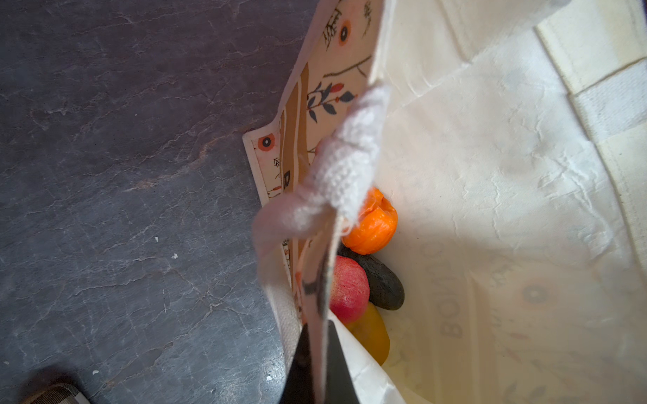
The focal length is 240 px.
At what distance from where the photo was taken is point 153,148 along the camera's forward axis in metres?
0.296

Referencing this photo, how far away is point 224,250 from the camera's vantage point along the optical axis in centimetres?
30.0

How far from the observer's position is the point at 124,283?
272 millimetres

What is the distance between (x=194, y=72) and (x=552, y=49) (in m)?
0.370

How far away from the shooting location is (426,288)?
0.912ft

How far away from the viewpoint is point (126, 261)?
274mm

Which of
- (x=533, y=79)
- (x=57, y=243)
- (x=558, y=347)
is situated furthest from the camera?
(x=57, y=243)

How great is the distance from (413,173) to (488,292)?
0.438ft

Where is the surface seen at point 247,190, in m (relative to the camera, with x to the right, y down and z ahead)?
(-0.103, -0.014, 0.316)

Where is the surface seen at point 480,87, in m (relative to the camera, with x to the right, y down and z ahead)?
(0.127, -0.087, 0.195)

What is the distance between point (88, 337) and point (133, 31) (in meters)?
0.358

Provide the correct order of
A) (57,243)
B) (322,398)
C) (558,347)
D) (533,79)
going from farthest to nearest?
(57,243) → (558,347) → (533,79) → (322,398)

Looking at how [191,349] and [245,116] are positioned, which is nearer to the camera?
[191,349]

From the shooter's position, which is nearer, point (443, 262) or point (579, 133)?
point (579, 133)

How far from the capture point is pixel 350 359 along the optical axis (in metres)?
0.114

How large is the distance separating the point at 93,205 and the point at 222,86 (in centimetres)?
20.9

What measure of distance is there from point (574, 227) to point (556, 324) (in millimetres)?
79

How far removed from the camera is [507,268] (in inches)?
9.22

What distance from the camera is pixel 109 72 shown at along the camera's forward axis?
0.965 ft

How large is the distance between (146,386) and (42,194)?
0.238 m

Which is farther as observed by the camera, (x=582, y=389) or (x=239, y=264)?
(x=239, y=264)

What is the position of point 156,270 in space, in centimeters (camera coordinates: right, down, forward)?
(-20.2, 7.8, 28.0)

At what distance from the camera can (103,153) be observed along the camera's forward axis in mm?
282
